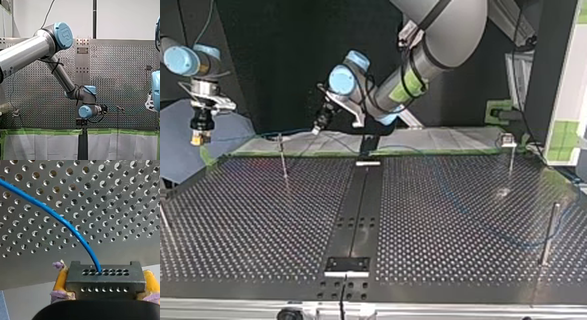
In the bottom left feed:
Question: In terms of distance from the camera, does the spot at (118, 175) exceed the grey connector located at (100, 274)? True or false?
Answer: true

Question: Which one is less deep in the scene, the spot at (146, 167) or the spot at (41, 259)?
Answer: the spot at (146, 167)

Question: The spot at (129, 243) is how far from the camera, in centimetres?
Answer: 34.6 cm

Question: The perforated table located at (152, 204) to the spot at (58, 178), how far, in centimetres?
Answer: 13.6 cm

Question: Distance of the perforated table located at (152, 204) from the lens, in centimetres?
Answer: 31.0 cm

Question: Pick the nearer of the spot at (58, 178) and the spot at (20, 233).
Answer: the spot at (58, 178)

Question: how far is it the spot at (146, 167) to the grey connector located at (100, 274)
Give it in centimetres.
Answer: 20.1 cm

Question: What's the distance between the spot at (20, 233) and the spot at (41, 259), in centimetres?
Answer: 5.3 cm

